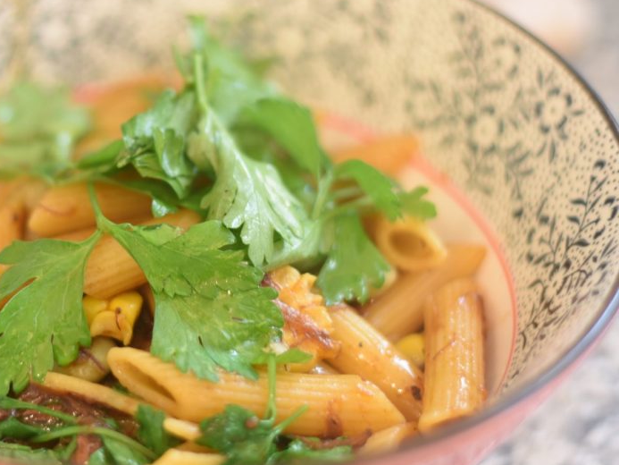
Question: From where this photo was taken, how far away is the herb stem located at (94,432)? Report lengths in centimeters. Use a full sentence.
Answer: The depth of the herb stem located at (94,432) is 23.6 centimeters.

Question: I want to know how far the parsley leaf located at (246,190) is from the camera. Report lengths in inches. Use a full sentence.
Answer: The parsley leaf located at (246,190) appears at a camera distance of 9.9 inches.

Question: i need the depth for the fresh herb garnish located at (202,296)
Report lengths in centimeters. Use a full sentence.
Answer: In this image, the depth of the fresh herb garnish located at (202,296) is roughly 24.0 centimeters.

